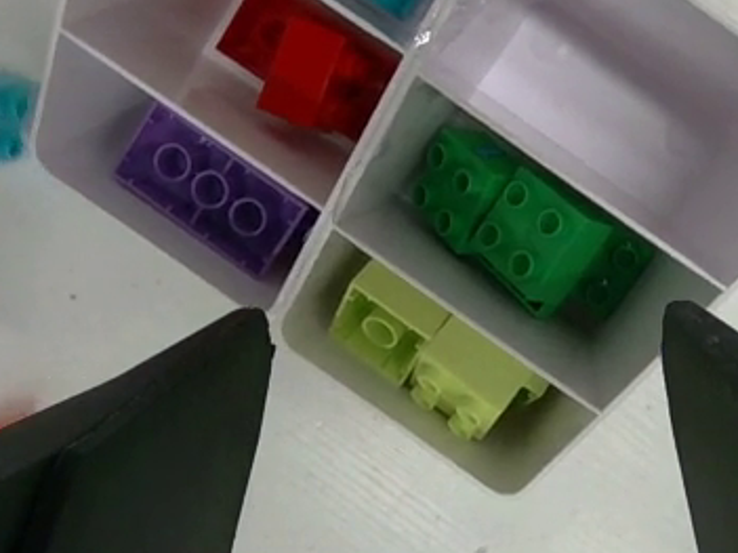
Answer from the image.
To separate the purple brick at pixel (253, 221) from the gripper, is it good advice to move the purple brick at pixel (253, 221) toward the camera image's left?
Answer:
yes
If one person said the stored green brick at pixel (469, 379) is left of the purple brick at pixel (253, 221) and another said the purple brick at pixel (253, 221) is left of the stored green brick at pixel (469, 379), which claim would be right, the second claim or the first claim?
Answer:
the second claim
